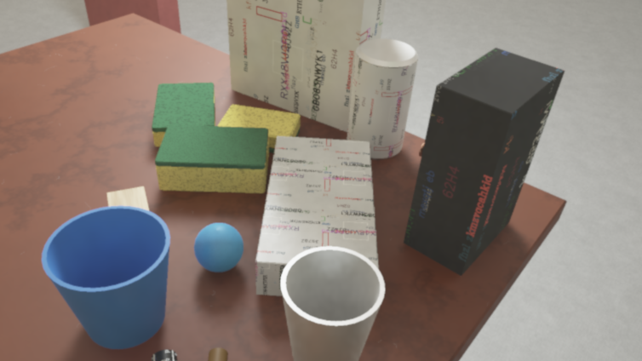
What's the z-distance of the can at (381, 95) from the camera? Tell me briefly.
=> Somewhere near 574 millimetres.
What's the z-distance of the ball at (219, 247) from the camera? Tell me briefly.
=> Somewhere near 450 millimetres.
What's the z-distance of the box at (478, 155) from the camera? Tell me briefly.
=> Somewhere near 421 millimetres.
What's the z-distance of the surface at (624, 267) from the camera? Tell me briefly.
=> Somewhere near 1695 millimetres.
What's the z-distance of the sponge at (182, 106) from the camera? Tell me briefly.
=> Somewhere near 647 millimetres.
